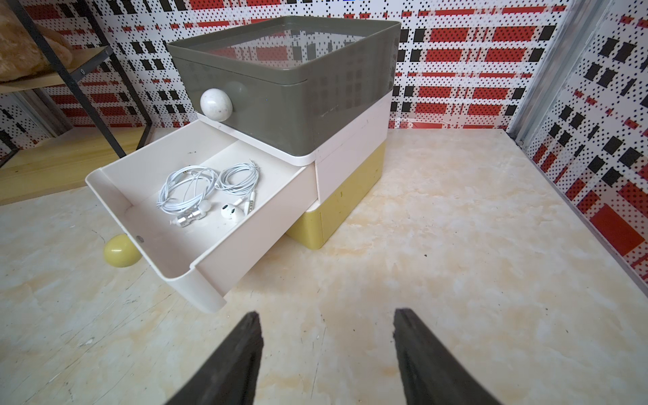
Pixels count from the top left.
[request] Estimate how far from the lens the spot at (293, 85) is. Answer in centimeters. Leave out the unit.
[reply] 17.5
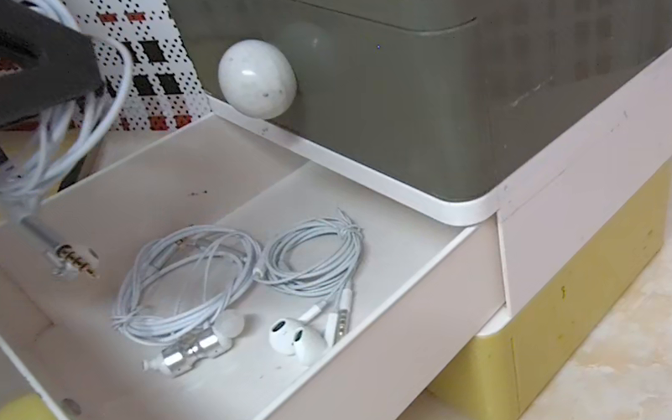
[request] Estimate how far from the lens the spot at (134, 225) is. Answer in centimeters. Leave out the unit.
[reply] 35.8
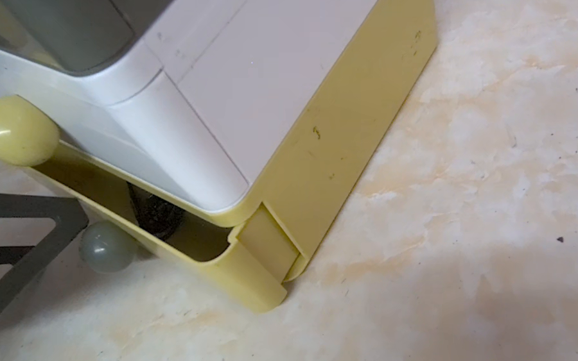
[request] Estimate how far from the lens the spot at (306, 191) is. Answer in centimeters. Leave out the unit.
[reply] 22.7
